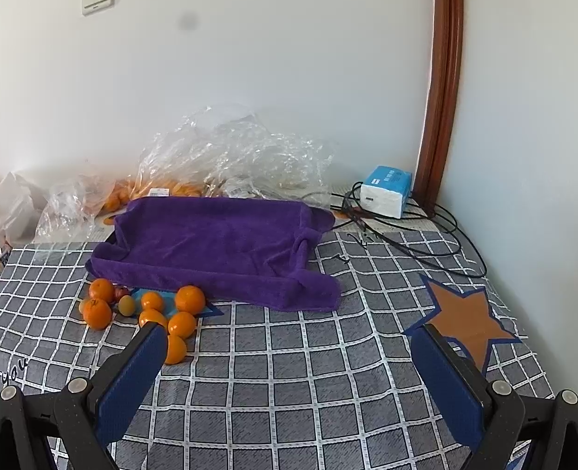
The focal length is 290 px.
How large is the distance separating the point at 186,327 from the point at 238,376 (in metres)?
0.08

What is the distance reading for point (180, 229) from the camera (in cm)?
48.8

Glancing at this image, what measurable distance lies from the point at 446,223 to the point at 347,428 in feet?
1.63

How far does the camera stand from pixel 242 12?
463 millimetres

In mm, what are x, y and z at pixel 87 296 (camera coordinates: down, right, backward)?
(91, -304, -346)

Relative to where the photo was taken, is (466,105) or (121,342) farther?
(466,105)

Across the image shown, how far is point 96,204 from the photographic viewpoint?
476 mm

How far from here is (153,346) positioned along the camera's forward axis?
3.67 inches

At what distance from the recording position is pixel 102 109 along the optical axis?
0.53 metres

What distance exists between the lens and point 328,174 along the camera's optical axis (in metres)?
0.59

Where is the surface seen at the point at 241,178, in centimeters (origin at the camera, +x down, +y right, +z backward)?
(-11.4, -9.6, -56.4)

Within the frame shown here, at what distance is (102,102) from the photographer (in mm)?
520

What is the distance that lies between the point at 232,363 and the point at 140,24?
0.68 m

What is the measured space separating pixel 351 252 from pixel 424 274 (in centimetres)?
12.4

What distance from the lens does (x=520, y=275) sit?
1.241 ft

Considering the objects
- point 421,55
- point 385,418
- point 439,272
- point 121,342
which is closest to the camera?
point 385,418

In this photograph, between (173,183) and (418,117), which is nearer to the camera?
(173,183)

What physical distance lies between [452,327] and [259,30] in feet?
2.10

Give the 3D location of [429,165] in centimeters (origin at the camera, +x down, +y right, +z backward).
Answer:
(-17.7, 35.2, -64.4)

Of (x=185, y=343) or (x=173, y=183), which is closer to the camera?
(x=185, y=343)

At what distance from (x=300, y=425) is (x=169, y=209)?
17.34 inches

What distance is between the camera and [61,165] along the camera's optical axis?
0.58m

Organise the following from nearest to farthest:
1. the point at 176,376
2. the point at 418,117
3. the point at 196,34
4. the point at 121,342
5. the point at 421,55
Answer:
1. the point at 176,376
2. the point at 121,342
3. the point at 196,34
4. the point at 421,55
5. the point at 418,117
